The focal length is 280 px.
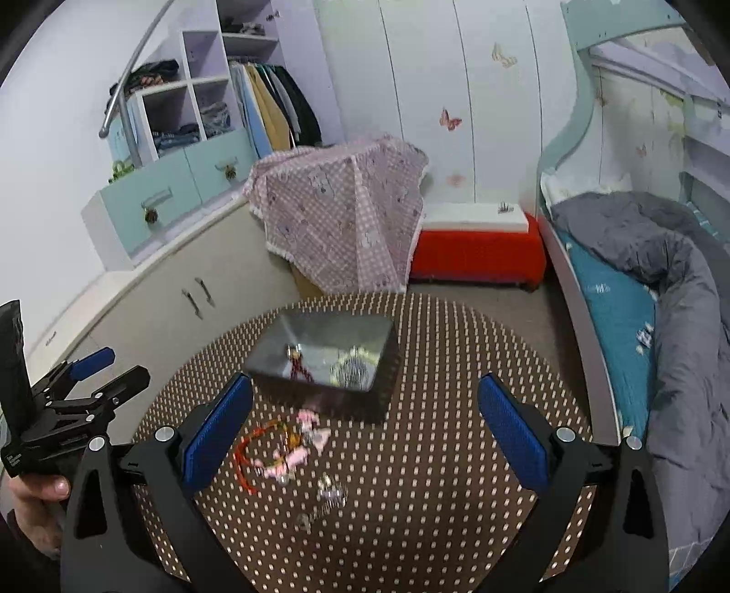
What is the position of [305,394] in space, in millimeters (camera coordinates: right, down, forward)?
(-55, 92, 255)

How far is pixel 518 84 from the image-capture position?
0.964m

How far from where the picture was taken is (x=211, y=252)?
87.3 cm

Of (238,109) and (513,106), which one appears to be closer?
(238,109)

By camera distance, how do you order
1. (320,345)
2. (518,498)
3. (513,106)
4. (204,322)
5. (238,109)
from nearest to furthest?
(518,498) < (320,345) < (204,322) < (238,109) < (513,106)

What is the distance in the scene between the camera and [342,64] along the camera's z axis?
3.830 ft

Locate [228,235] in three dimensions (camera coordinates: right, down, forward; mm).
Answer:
(-497, -229, 939)

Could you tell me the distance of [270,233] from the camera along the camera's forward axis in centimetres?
110.7

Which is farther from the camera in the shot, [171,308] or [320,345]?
[171,308]

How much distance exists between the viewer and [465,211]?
1385 mm

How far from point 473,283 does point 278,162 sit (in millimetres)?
1174

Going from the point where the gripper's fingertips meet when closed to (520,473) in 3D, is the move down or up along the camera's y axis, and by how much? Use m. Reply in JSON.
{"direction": "down", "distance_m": 0.018}

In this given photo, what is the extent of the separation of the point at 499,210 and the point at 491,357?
51.18 inches

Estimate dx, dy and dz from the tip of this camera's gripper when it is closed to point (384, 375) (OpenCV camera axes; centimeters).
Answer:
(1.9, 3.6, 12.7)

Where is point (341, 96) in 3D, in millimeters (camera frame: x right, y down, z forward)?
(-120, -1138, 1297)

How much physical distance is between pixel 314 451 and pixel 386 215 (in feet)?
3.214

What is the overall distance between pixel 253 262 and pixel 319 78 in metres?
1.097

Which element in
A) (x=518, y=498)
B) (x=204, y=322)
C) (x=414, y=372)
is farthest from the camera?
(x=204, y=322)

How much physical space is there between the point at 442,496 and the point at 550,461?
18.1cm

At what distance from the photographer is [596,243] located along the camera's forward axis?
0.803 metres

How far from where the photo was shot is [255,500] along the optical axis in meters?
0.205

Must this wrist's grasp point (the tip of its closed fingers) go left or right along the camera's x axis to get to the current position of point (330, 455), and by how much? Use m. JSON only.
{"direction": "left", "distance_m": 0.032}

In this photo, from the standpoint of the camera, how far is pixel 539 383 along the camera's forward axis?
0.249 metres

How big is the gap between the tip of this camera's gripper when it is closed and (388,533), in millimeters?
161

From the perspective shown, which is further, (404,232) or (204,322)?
(404,232)

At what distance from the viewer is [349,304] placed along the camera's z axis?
0.424 metres

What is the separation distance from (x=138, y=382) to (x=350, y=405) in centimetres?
18.2
